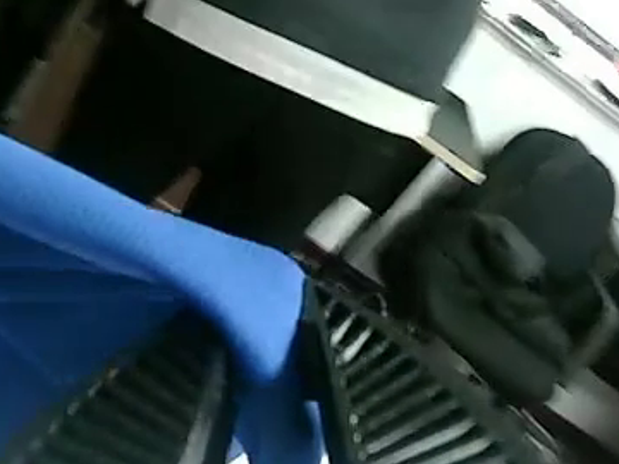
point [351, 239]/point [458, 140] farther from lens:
point [351, 239]
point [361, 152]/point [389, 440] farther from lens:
point [361, 152]
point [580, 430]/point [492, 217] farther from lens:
point [580, 430]
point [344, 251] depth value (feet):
7.0
